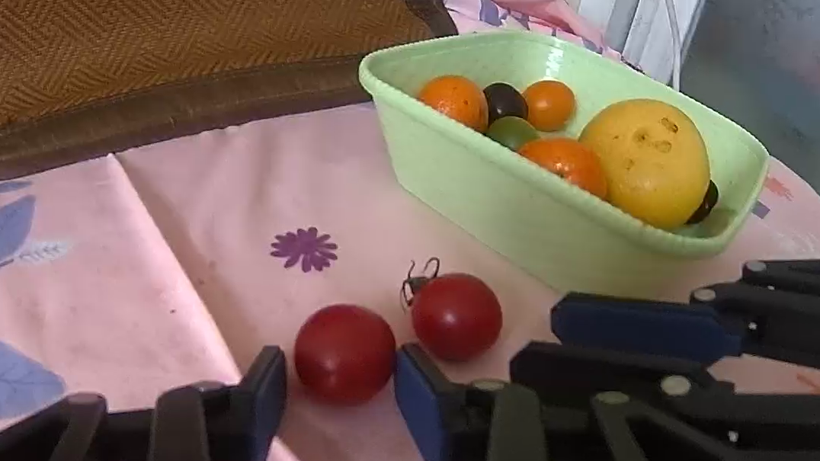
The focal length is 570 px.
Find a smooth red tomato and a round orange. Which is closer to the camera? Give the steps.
Smooth red tomato: pixel (344, 345), depth ≈ 15.1 cm
Round orange: pixel (458, 97), depth ≈ 25.9 cm
Depths: 15.1 < 25.9
Closer to the camera: smooth red tomato
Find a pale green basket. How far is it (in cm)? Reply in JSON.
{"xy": [564, 235], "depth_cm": 19.4}
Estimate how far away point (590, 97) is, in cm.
32.3
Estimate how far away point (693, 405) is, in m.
0.098
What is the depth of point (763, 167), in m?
0.222
